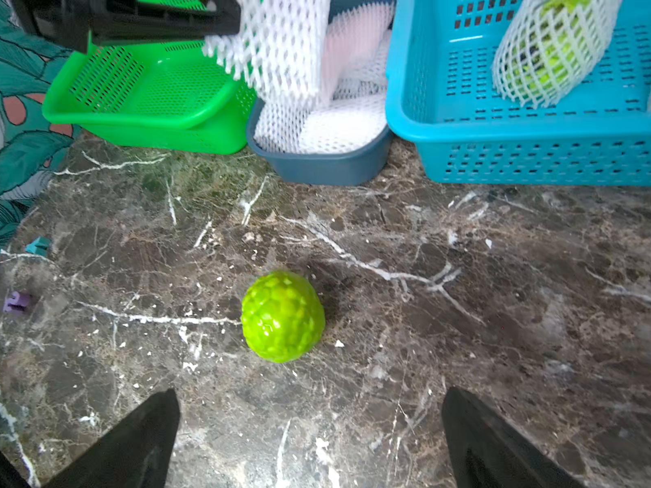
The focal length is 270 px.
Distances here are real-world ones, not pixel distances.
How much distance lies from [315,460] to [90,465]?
21.7 centimetres

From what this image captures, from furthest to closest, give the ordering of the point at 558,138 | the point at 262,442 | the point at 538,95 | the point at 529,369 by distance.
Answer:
the point at 538,95 → the point at 262,442 → the point at 529,369 → the point at 558,138

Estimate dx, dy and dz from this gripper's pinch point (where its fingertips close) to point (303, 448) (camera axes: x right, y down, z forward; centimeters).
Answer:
(-1.3, 11.5, 14.1)

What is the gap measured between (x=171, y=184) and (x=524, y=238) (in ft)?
1.464

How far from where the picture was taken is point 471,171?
26.0 cm

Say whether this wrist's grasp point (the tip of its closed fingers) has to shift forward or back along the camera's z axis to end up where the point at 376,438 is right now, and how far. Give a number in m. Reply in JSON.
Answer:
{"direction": "forward", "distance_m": 0.134}

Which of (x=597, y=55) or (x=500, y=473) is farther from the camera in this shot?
(x=597, y=55)

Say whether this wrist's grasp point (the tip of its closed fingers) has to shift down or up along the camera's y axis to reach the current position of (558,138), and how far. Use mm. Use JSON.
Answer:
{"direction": "up", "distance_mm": 112}

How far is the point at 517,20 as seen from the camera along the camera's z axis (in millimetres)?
269

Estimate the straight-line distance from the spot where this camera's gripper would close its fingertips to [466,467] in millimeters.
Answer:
50

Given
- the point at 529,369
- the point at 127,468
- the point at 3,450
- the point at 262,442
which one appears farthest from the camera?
the point at 3,450

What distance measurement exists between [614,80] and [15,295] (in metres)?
0.785

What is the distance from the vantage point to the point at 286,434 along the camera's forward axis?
24.2cm

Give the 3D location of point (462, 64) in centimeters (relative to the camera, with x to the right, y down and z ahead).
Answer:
(16.2, -20.1, 34.6)

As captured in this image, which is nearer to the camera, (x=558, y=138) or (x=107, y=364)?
(x=558, y=138)

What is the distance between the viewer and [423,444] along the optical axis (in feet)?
0.718

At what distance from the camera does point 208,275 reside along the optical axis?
32.6 cm

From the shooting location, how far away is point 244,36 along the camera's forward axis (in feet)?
0.548

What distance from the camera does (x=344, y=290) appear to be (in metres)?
0.280

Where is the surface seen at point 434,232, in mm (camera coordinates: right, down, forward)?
(107, -11, 282)

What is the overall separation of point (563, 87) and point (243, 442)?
424mm

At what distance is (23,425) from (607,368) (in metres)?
0.601

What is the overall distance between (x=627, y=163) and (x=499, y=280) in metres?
0.113

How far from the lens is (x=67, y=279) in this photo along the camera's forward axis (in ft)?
1.256

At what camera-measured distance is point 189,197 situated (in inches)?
15.12

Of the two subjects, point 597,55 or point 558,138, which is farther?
point 597,55

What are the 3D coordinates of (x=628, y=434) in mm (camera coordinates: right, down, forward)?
(204, 120, 198)
